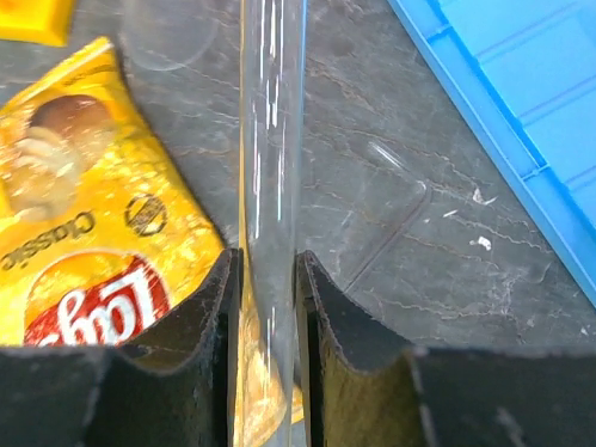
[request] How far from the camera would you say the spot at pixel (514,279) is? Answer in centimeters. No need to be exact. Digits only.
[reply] 25
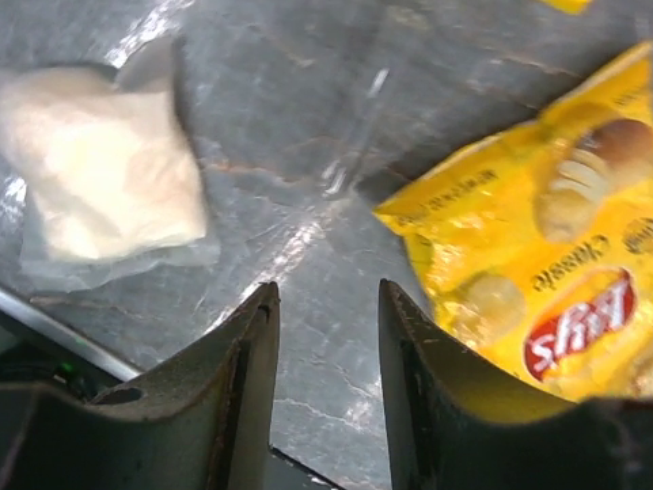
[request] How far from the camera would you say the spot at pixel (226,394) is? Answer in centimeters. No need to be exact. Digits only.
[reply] 8
